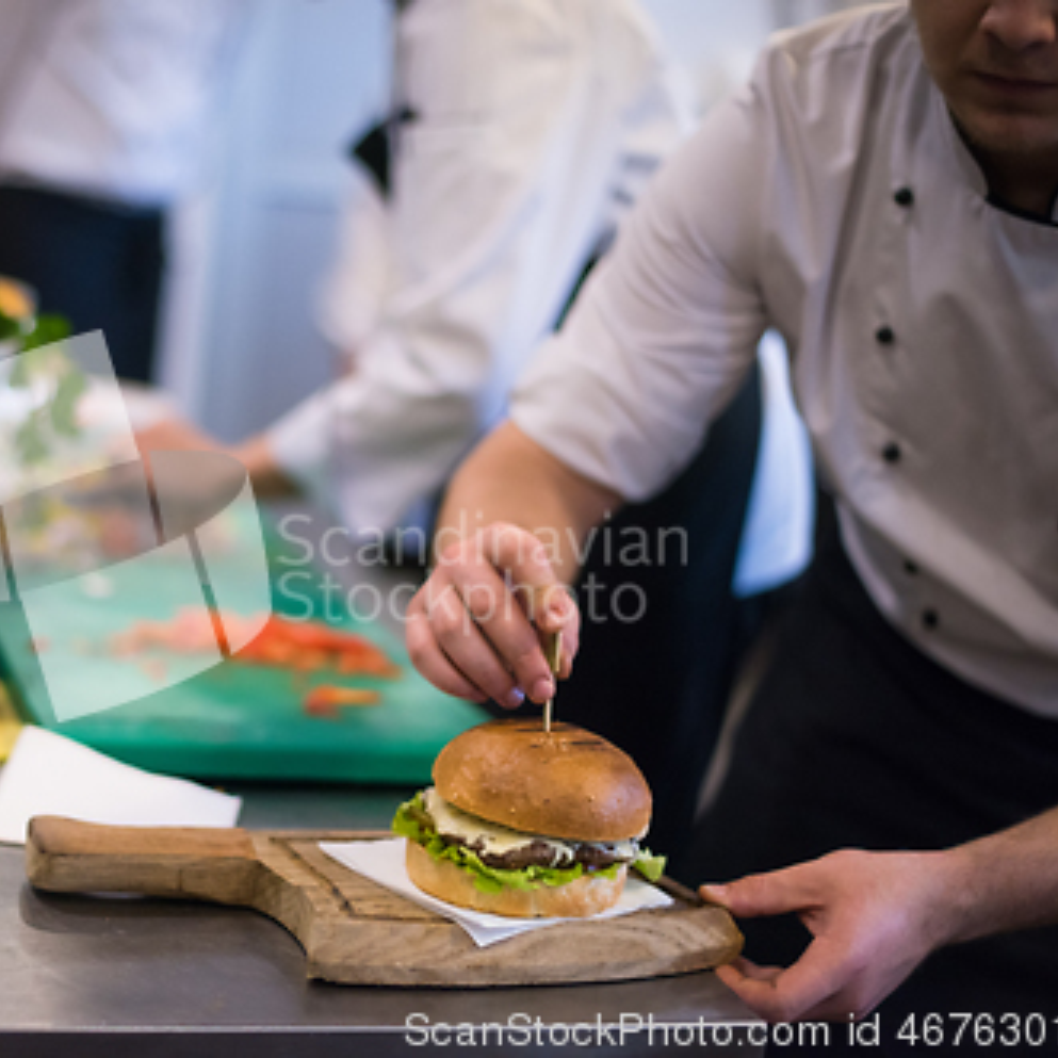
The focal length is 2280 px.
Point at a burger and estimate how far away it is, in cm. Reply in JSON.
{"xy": [529, 823], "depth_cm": 116.9}
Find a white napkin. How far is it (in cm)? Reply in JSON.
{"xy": [471, 922], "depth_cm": 114.1}
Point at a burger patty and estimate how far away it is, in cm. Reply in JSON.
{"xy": [522, 845], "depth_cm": 116.8}
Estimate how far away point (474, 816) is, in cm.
119.5
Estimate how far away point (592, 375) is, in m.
1.53
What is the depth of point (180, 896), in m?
1.20
